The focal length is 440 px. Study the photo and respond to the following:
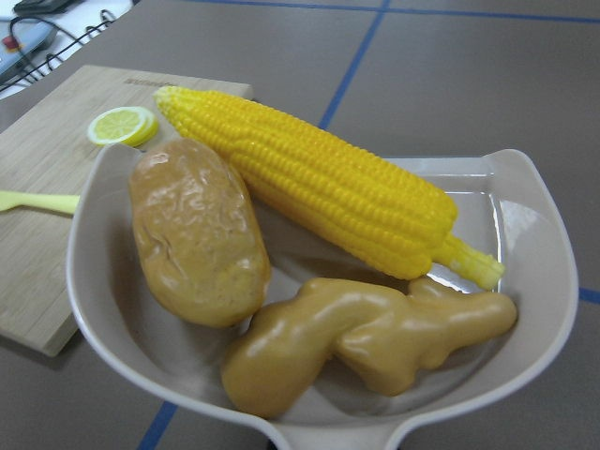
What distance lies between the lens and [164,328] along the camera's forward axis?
20.4 cm

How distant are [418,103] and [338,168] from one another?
27.8cm

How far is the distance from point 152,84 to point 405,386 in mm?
446

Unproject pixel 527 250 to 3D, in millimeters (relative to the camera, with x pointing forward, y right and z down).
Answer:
(210, 109, 11)

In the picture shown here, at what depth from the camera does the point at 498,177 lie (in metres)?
0.258

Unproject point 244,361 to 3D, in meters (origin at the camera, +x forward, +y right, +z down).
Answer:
(0.159, -0.021, 0.049)

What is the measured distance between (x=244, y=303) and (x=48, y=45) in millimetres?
924

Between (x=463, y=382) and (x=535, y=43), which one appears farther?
(x=535, y=43)

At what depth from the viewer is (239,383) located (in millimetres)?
159

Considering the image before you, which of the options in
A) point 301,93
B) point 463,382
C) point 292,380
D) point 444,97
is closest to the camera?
point 292,380

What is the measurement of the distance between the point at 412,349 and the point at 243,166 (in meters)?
0.119

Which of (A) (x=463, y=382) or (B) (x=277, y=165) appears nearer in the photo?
(A) (x=463, y=382)

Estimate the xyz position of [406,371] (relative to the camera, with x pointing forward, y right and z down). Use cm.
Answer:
(17.0, 4.1, 5.6)

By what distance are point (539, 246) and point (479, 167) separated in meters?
0.083

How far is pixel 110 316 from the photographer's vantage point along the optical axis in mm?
189

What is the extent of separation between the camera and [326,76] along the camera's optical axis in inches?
19.72

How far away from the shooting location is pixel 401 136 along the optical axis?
1.366 feet

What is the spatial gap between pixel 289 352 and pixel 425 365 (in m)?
0.057

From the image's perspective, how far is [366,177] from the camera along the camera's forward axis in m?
0.207

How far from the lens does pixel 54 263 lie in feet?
1.111

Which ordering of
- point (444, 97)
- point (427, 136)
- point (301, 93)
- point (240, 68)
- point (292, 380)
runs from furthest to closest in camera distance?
point (240, 68) > point (301, 93) > point (444, 97) > point (427, 136) > point (292, 380)

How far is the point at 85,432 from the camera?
0.268 m

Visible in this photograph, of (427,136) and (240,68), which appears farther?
(240,68)
